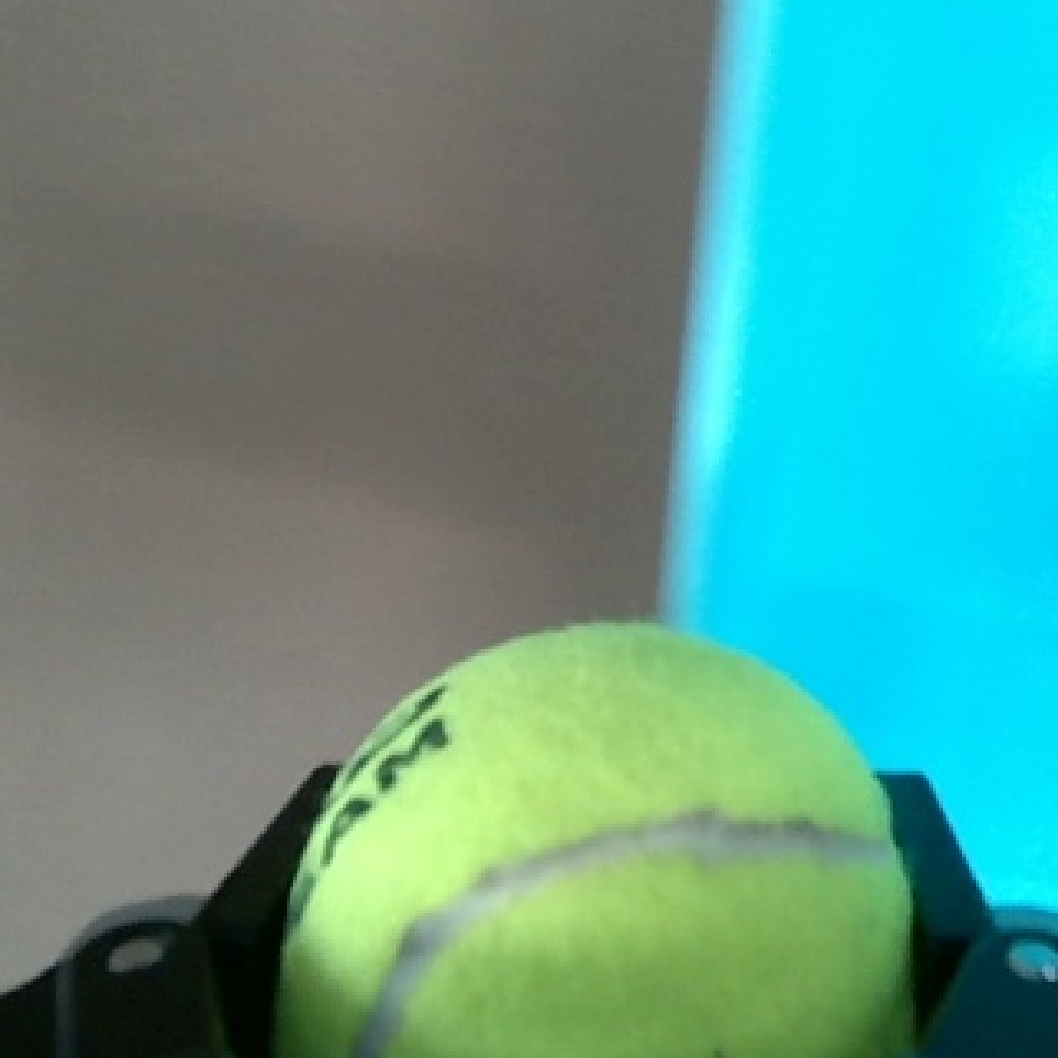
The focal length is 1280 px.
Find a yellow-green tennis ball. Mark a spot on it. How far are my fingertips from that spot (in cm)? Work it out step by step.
Where the fingertips would meet: at (629, 828), depth ≈ 16.4 cm
Yellow-green tennis ball: at (598, 911), depth ≈ 10.9 cm
Forward = object depth − fingertip depth = 10.9 − 16.4 = -5.5 cm
Right of the fingertips ≈ 0.1 cm
Down from the fingertips ≈ -1.3 cm
Straight-line distance = √(forward² + right² + down²) = √((-5.5)² + 0.1² + (-1.3)²) = 5.7 cm
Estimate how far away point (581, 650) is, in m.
0.134
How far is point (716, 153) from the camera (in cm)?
26.5
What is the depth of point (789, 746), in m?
0.128
